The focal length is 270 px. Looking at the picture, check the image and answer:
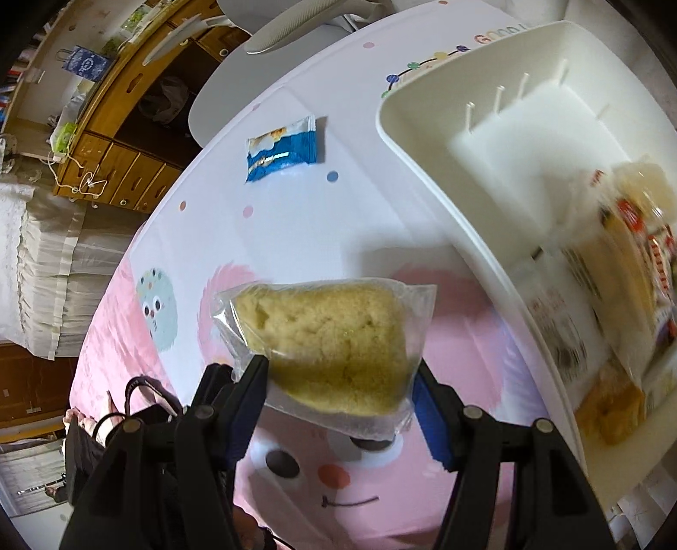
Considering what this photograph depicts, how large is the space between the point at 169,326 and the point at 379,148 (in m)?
0.314

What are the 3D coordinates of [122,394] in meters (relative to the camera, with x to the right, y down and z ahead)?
(-0.672, 0.357, 0.550)

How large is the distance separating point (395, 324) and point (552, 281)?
0.119 metres

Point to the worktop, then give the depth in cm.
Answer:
[288,216], 23.1 cm

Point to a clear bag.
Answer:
[332, 338]

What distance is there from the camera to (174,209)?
0.953 feet

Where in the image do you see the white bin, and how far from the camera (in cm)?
(422, 135), 16.1 cm

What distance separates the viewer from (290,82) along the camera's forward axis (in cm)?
24.3

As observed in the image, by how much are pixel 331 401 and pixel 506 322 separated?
0.135 meters

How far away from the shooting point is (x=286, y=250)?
9.05 inches

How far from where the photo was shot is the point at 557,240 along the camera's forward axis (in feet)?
0.442

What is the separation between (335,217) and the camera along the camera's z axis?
216 mm

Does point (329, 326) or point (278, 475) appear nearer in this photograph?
point (329, 326)

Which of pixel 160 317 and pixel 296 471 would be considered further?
pixel 160 317

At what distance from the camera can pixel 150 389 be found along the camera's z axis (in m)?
0.505

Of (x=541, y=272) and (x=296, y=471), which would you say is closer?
(x=541, y=272)

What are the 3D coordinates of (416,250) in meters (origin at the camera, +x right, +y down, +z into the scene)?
(0.059, -0.019, 0.193)

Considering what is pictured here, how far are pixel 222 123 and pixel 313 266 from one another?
56.9 cm

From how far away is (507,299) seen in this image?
0.100 metres

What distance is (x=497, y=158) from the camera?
17.1cm
